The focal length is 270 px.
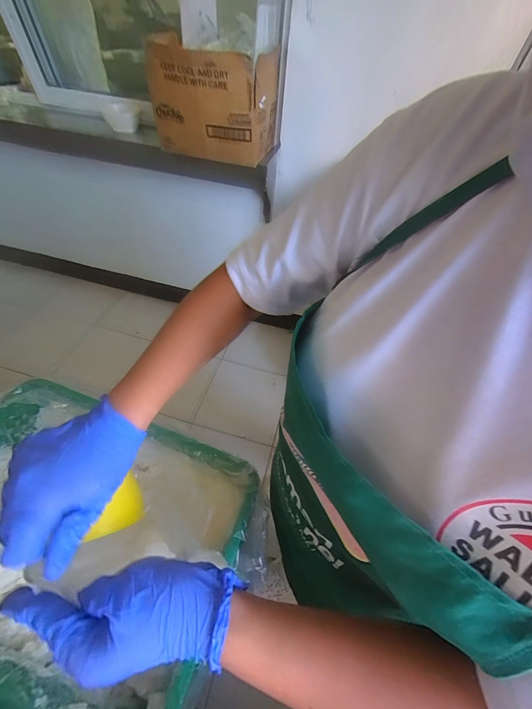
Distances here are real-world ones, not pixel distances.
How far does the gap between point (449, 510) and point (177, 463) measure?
0.51 m

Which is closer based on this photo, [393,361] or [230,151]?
[393,361]

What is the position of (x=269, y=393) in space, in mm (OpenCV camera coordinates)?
(19, 202, 1400)

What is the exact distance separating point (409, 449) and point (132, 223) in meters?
1.61

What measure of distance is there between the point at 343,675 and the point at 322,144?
4.694 feet

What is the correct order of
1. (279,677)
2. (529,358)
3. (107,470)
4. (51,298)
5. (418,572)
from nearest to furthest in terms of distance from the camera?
(529,358)
(418,572)
(279,677)
(107,470)
(51,298)

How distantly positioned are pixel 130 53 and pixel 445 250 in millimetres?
2212

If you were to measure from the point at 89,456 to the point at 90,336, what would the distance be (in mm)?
1649

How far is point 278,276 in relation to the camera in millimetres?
272

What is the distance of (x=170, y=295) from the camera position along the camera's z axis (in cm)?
167.4

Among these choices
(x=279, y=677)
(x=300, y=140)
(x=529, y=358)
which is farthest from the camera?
(x=300, y=140)

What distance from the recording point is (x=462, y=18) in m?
0.96

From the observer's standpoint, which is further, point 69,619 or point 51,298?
point 51,298

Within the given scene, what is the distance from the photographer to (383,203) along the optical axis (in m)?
0.19

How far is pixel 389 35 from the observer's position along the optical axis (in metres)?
0.93

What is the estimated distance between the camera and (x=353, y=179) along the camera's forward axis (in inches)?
7.92

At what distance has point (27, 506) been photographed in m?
0.19

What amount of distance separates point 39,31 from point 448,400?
1476 millimetres

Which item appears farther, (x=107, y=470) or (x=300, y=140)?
(x=300, y=140)

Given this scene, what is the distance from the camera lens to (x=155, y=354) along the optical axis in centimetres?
27.7

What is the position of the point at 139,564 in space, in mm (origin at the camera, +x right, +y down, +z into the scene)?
(-103, 171, 221)

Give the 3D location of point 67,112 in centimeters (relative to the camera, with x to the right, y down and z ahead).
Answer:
(-82.2, -100.4, 112.8)

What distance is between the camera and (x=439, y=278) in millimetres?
159
